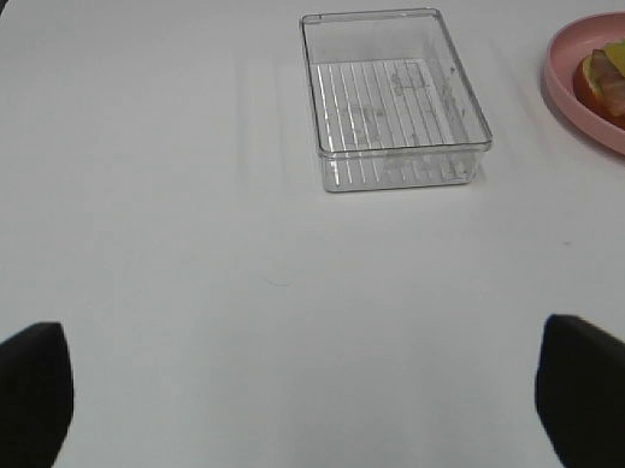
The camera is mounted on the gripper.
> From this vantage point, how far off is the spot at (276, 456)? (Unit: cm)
35 centimeters
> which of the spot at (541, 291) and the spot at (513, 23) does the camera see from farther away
the spot at (513, 23)
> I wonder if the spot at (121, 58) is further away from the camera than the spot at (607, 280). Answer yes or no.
yes
